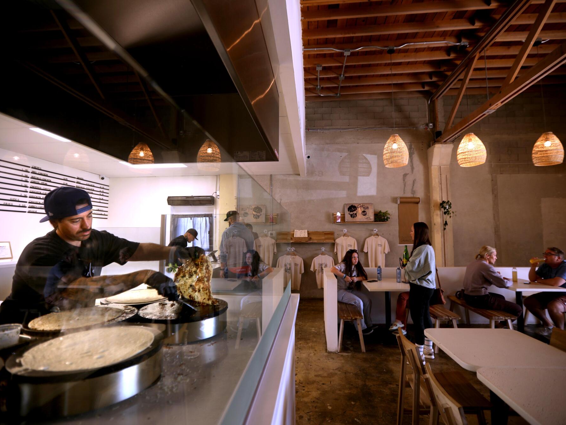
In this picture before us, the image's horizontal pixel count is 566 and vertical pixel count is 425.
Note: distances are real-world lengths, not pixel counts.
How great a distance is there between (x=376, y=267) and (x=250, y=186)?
191 inches

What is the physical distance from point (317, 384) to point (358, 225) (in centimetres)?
430

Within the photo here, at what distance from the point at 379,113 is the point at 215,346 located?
7.23 m

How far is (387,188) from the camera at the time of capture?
670cm

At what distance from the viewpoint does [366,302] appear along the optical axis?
14.4 ft

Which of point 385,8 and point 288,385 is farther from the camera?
point 385,8

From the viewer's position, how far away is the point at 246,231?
839 mm

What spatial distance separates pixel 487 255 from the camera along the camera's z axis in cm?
407

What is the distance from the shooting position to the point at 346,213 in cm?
666

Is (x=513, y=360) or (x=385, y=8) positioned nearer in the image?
(x=513, y=360)

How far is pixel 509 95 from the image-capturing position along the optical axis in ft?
13.7

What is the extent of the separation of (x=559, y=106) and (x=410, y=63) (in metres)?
3.79

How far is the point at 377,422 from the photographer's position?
2.27m

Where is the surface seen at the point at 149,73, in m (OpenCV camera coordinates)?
(-0.29, -0.30, 0.62)

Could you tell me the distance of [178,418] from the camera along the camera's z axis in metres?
0.37

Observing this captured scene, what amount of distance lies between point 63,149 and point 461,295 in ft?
16.9

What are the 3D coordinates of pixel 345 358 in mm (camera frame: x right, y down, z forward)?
(749, 1737, 3423)

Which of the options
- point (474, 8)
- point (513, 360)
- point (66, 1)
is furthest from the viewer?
point (474, 8)

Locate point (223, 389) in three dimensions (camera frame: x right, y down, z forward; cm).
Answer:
(-9, 28, 46)

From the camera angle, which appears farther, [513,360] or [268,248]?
[513,360]

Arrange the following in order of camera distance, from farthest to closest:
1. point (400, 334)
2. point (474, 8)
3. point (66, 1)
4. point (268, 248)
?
point (474, 8)
point (400, 334)
point (268, 248)
point (66, 1)

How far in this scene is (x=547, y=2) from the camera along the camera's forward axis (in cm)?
330

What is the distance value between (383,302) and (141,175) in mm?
4922
